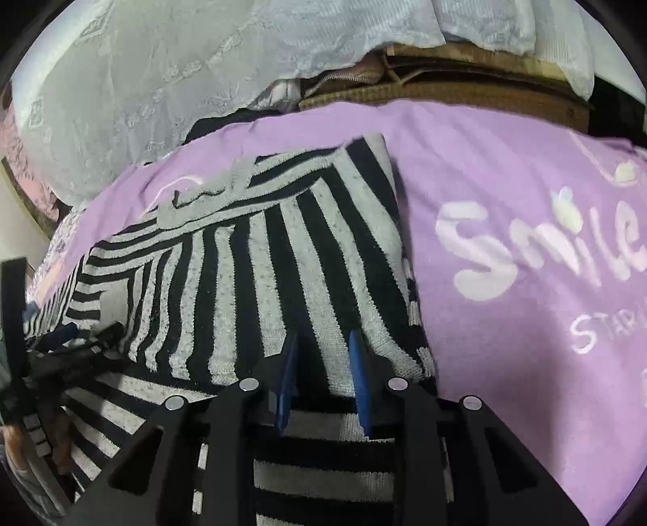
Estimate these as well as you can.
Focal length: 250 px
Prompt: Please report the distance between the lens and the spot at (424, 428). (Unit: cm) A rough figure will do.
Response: Maybe 5 centimeters.

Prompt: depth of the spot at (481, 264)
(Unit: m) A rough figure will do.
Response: About 0.12 meters.

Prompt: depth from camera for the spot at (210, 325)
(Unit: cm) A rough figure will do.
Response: The spot at (210, 325) sits about 14 centimeters away.

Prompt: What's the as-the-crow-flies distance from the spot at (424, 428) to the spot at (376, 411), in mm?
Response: roughly 16 millimeters

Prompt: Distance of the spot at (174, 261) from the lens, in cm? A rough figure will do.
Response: Roughly 19 centimeters from the viewpoint.

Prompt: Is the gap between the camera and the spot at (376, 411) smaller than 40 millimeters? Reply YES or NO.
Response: NO

